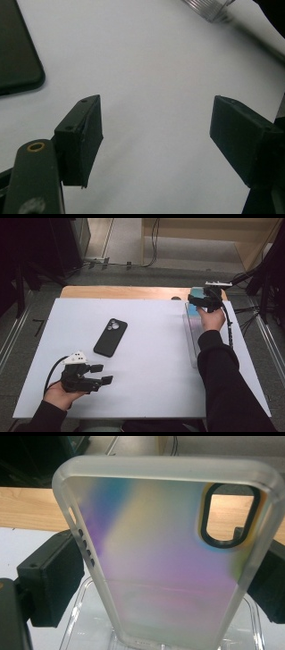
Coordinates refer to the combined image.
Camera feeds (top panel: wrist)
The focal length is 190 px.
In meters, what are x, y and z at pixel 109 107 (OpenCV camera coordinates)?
(-0.031, 0.000, 0.180)

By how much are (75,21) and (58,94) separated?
105 millimetres

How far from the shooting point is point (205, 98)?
234mm

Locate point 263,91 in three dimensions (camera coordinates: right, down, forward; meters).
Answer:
(0.176, -0.023, 0.286)

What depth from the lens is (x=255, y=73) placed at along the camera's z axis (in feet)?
0.993

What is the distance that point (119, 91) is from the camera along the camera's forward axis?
19.4 cm

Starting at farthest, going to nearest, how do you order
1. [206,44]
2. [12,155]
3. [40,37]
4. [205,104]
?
[206,44] → [205,104] → [40,37] → [12,155]

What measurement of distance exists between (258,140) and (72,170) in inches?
2.76

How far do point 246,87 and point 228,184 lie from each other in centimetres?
15.0

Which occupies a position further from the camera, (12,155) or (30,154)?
(12,155)

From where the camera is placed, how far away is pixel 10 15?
181 millimetres

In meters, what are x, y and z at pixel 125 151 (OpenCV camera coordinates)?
(-0.015, 0.038, 0.164)

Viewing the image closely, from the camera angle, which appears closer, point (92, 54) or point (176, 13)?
point (92, 54)

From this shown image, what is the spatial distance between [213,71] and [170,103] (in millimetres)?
98

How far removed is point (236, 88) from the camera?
266 mm

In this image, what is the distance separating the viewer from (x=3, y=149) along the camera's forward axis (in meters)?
0.132

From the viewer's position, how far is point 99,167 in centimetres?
14.9

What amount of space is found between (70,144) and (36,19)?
7.62 inches

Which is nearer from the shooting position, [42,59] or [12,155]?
[12,155]

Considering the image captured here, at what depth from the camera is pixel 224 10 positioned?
34.5 cm

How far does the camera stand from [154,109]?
19.8 cm

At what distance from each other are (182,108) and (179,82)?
37mm

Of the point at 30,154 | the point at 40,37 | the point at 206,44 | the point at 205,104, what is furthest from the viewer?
the point at 206,44
